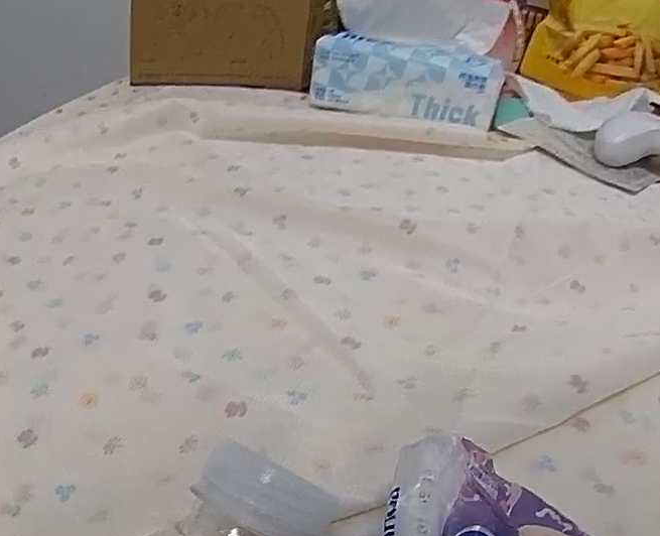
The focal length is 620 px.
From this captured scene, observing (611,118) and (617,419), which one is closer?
(617,419)

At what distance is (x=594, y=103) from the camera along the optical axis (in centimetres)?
54.8

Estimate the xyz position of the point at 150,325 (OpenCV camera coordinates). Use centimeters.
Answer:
(-7.1, 2.1, 23.9)

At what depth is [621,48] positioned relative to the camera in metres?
0.623

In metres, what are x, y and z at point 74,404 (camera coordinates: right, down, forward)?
(-0.090, 0.043, 0.200)

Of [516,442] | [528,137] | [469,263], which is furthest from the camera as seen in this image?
[528,137]

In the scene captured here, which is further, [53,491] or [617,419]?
[617,419]

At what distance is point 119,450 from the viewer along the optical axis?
0.184m

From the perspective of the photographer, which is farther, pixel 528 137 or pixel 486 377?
pixel 528 137

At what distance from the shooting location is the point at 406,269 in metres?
0.285

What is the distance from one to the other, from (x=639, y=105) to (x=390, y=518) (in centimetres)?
47.9

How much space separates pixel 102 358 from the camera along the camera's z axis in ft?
0.727

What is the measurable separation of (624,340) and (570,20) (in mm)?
526

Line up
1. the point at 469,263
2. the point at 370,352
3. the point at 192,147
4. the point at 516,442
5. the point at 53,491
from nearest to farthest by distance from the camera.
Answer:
the point at 53,491, the point at 516,442, the point at 370,352, the point at 469,263, the point at 192,147

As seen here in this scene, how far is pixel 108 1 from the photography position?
3.222ft

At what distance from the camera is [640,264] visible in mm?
297

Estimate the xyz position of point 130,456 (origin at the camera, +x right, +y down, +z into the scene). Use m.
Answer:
(-0.064, 0.057, 0.182)

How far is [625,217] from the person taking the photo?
0.370 metres

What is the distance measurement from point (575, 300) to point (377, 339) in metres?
0.102

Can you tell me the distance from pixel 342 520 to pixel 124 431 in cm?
7.7

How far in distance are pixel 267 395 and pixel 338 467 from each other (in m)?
0.041

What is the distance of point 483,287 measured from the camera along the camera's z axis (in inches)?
10.83

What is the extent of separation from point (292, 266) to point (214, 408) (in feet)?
0.307
